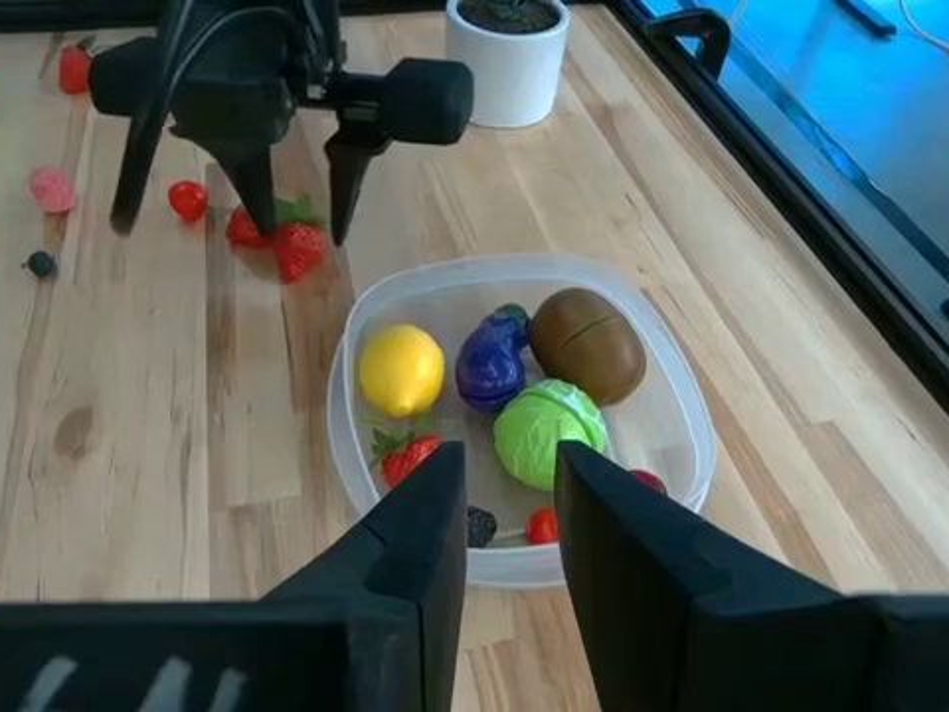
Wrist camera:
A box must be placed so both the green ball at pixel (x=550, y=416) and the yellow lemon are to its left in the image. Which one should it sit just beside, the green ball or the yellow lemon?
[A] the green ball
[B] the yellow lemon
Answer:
A
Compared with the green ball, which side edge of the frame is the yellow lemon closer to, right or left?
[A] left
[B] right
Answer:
A
